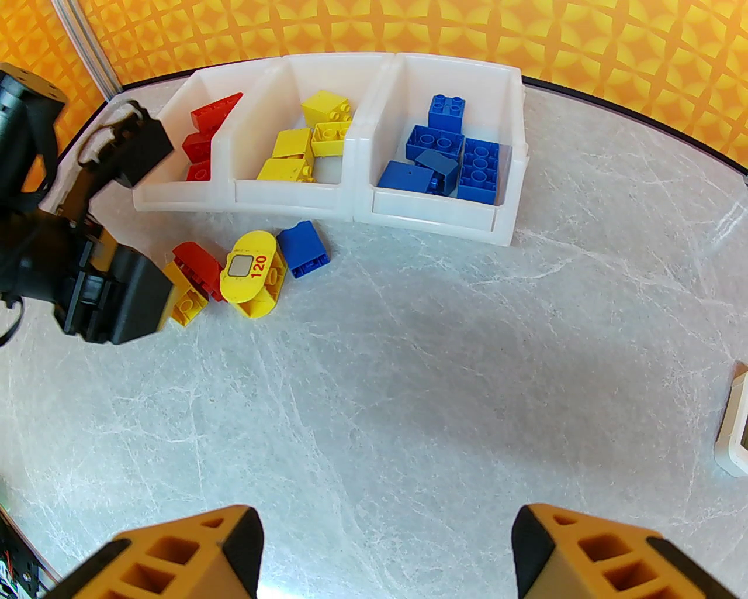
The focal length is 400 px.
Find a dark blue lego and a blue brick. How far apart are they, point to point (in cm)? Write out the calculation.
Dark blue lego: pixel (300, 244), depth ~ 30.5 cm
Blue brick: pixel (424, 138), depth ~ 32.9 cm
Difference in the image plane ~ 14.9 cm
Depth difference = 32.9 - 30.5 = 2.4 cm
Distance = sqrt(difference in the image plane**2 + depth difference**2) = sqrt(14.9**2 + 2.4**2) = 15.1 cm
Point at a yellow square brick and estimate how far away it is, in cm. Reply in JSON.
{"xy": [325, 107], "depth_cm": 34.8}
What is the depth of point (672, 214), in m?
0.304
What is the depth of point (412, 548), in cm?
22.6
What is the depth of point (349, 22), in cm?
40.8
